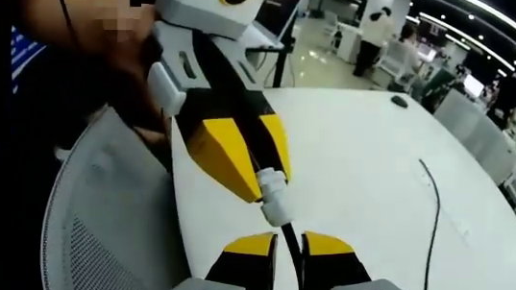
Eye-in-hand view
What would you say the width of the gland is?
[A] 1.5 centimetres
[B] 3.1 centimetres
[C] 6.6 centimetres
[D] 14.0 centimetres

A

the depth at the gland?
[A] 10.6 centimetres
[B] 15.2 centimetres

A

